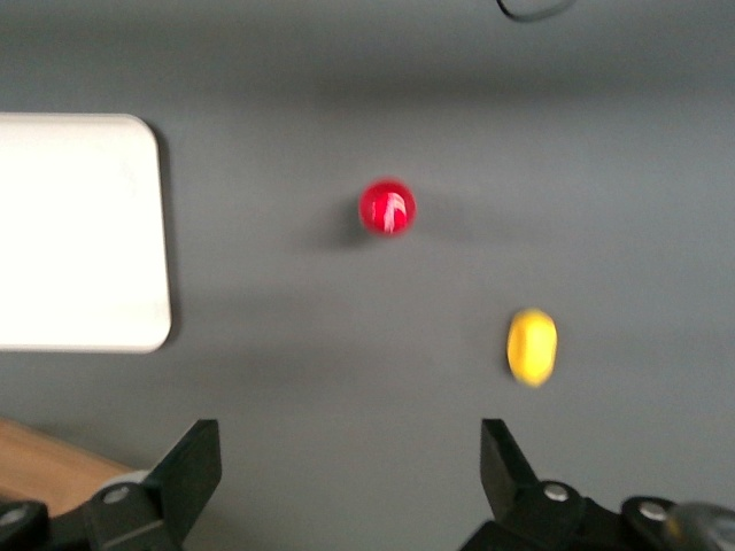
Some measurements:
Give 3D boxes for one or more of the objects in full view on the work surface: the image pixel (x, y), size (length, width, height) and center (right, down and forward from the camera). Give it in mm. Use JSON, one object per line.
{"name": "yellow oval object", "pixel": [532, 338], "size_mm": [82, 47, 39], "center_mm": [183, 81, 500]}

